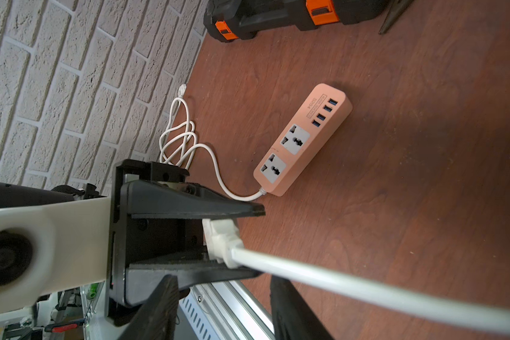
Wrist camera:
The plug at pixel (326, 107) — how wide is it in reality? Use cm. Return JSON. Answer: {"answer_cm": 6}
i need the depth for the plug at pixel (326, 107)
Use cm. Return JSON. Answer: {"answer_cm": 27}
